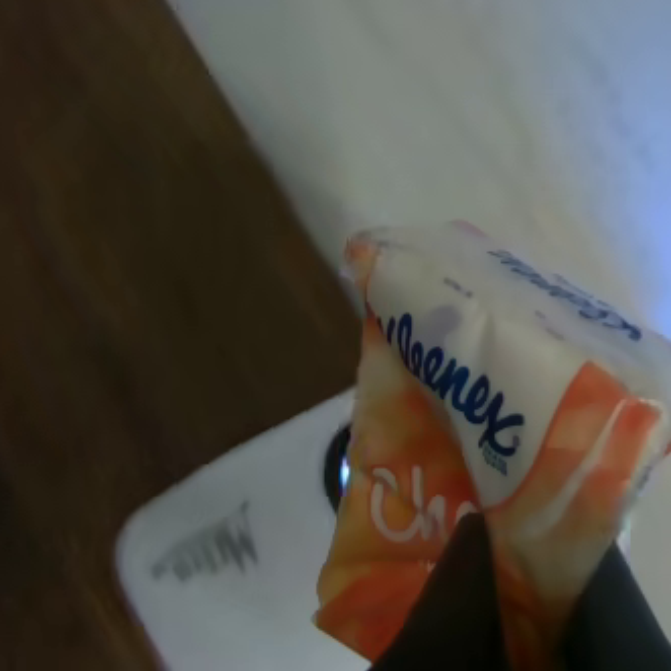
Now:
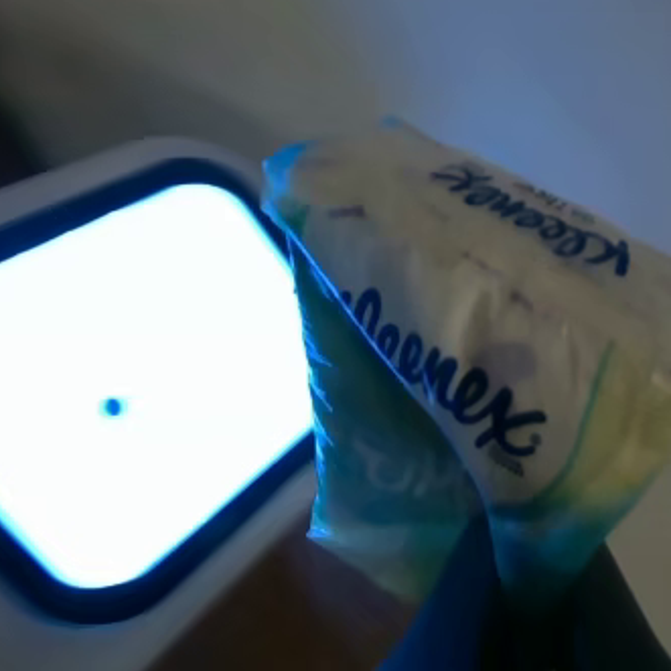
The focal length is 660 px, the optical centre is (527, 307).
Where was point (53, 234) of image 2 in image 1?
hidden
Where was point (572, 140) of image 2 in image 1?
out of view
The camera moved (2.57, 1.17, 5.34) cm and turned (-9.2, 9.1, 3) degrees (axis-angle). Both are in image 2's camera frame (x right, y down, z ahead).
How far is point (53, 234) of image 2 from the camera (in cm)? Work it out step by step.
Same point in image 1: hidden, so can't triangulate
Depth by eye ≈ 13.2 cm
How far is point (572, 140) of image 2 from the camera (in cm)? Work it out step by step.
Same point in image 1: out of view, so can't triangulate
Depth by eye ≈ 17.8 cm
